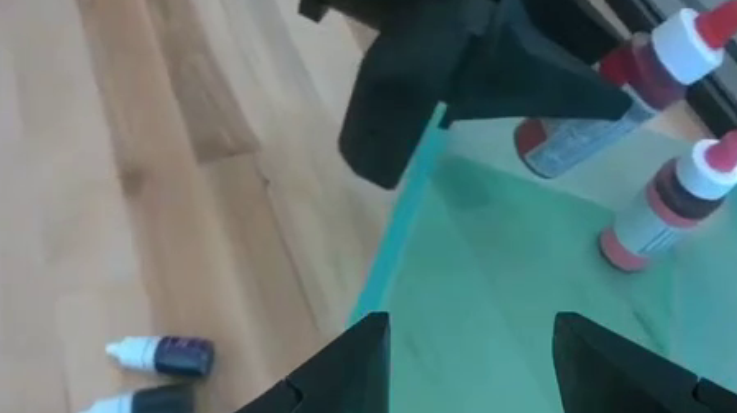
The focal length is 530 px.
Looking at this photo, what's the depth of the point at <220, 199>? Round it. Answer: 32 centimetres
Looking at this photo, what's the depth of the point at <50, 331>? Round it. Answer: 28 centimetres
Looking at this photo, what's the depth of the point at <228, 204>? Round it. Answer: 32 centimetres
